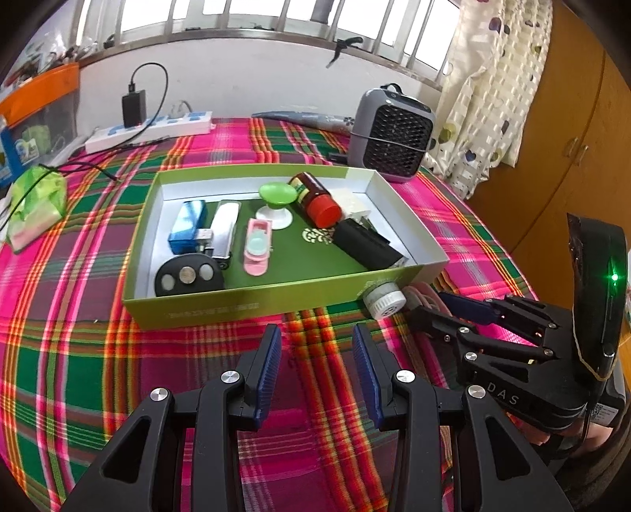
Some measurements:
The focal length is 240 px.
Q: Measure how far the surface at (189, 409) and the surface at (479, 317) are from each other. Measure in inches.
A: Around 7.8 inches.
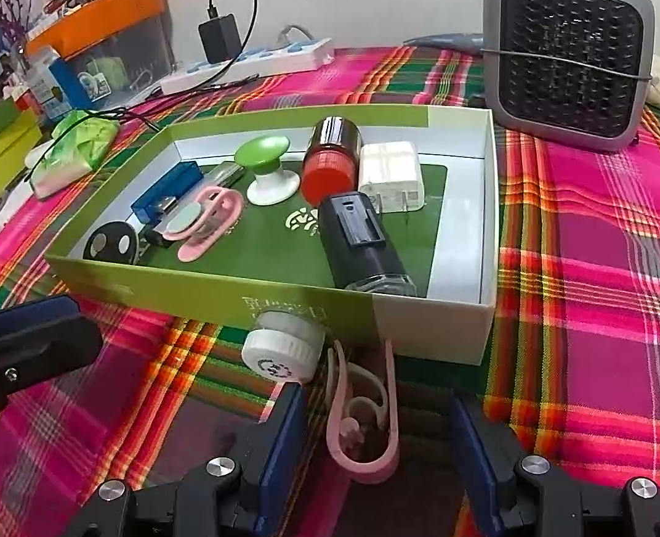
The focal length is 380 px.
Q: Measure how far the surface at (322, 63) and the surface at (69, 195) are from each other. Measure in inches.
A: Around 13.1 inches.
